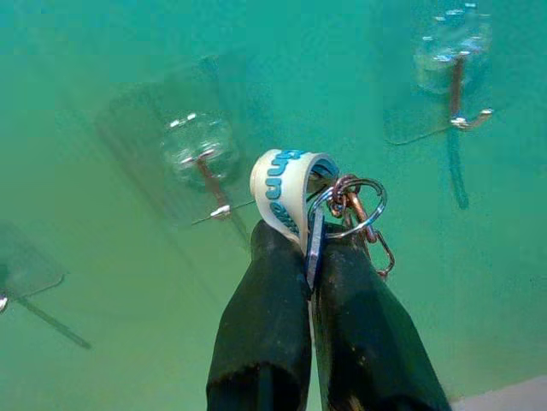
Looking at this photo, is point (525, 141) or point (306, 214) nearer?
point (306, 214)

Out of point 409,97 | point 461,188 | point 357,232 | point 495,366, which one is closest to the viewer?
point 357,232

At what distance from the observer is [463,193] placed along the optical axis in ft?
0.567

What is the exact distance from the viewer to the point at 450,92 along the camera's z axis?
0.449 feet

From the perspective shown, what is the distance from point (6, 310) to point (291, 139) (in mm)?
166

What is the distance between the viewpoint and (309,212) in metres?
0.084

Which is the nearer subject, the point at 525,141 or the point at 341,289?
the point at 341,289

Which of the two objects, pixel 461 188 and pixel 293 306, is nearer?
pixel 293 306

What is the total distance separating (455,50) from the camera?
12.6cm

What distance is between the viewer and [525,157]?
0.164 metres

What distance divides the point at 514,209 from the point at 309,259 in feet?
0.537

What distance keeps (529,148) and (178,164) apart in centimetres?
15.8

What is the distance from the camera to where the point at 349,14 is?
0.374ft

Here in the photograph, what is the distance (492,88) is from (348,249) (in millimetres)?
108

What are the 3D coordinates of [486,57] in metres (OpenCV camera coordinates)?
(0.079, -0.055, 0.130)

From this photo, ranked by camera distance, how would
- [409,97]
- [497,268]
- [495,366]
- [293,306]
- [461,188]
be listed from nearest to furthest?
[293,306] → [409,97] → [461,188] → [497,268] → [495,366]

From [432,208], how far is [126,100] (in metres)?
0.148

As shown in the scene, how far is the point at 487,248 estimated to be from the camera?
8.07 inches

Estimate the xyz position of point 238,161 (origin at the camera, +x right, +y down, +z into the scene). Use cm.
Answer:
(-1.6, -1.7, 14.0)

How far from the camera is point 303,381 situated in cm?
6.1

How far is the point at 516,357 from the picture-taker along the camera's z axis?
1.054ft

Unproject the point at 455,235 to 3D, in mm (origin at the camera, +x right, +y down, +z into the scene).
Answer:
(99, 17, 193)

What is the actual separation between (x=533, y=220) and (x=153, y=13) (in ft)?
0.700
